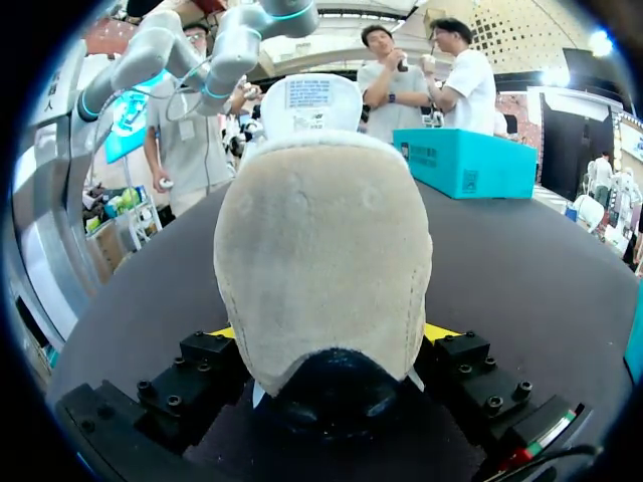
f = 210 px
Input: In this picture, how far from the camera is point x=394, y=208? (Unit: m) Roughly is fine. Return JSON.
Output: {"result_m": 0.06}
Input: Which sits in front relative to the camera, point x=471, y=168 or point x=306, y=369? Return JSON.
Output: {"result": "point x=306, y=369"}
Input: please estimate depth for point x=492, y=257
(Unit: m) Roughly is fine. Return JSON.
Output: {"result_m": 0.19}
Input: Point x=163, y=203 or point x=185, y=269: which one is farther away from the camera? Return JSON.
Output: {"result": "point x=163, y=203"}
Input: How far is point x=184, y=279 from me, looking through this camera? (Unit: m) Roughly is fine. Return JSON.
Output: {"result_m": 0.20}
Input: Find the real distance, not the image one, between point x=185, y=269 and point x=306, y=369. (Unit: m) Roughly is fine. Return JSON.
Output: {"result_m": 0.25}
